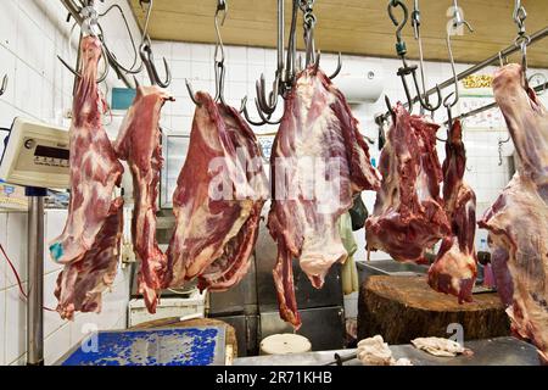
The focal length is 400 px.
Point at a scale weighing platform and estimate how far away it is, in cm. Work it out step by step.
Pixel: (151, 347)
Edges: (56, 363), (224, 344)
Apparent span = √((224 − 56)² + (363 − 344)²) = 169 px
Physical span ≈ 47.0 cm
Distance from the camera = focal length × physical span ÷ apparent span = 400 × 47.0 ÷ 169 = 111.2 cm
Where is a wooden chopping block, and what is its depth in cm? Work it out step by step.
Pixel: (424, 311)
Edges: (358, 305), (508, 319)
Apparent span = √((508 − 358)² + (319 − 305)²) = 151 px
Physical span ≈ 62.2 cm
Distance from the camera = focal length × physical span ÷ apparent span = 400 × 62.2 ÷ 151 = 164.8 cm
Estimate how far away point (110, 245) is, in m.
0.81
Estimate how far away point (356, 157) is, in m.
0.85
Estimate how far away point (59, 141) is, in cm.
87.2
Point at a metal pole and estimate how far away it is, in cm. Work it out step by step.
Pixel: (35, 277)
Edges: (34, 365), (35, 189)
Apparent span = √((35 − 34)² + (365 − 189)²) = 176 px
Physical span ≈ 41.1 cm
Distance from the camera = focal length × physical span ÷ apparent span = 400 × 41.1 ÷ 176 = 93.4 cm
